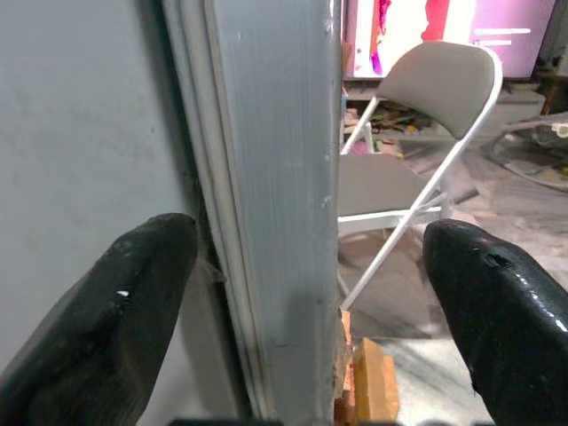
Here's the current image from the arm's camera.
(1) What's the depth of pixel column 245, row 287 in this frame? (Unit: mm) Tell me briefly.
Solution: Relative to the camera, pixel column 245, row 287 sits at a depth of 126mm.
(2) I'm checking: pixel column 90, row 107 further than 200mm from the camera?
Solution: Nope
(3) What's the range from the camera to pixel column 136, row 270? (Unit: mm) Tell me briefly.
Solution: Pixel column 136, row 270 lies at roughly 69mm from the camera.
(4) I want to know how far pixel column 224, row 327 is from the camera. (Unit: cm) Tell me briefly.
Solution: In this image, the depth of pixel column 224, row 327 is roughly 14.8cm.
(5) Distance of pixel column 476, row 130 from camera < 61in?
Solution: Yep
